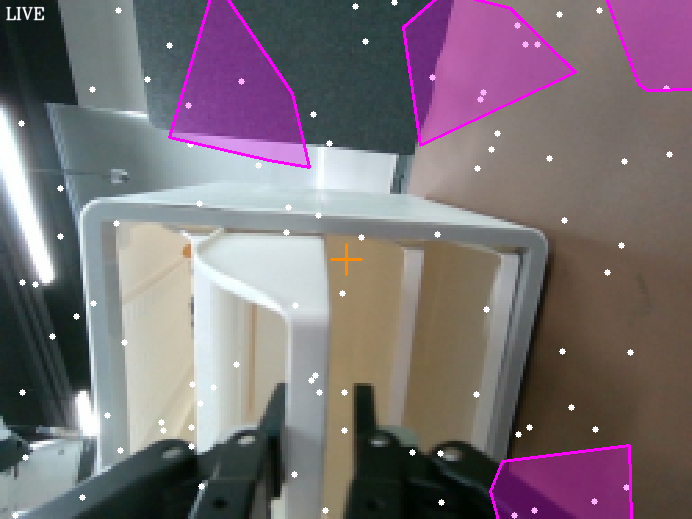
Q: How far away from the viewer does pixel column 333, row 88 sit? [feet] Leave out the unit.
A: 8.4
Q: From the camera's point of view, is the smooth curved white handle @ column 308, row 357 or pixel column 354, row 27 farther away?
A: pixel column 354, row 27
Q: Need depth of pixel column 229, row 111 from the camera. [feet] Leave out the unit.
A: 8.5
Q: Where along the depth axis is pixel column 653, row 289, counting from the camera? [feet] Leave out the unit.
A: 0.6
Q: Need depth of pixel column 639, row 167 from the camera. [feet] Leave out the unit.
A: 0.7
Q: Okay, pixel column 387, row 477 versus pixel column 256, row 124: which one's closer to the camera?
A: pixel column 387, row 477
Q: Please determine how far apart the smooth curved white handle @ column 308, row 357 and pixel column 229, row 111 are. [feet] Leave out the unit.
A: 9.0
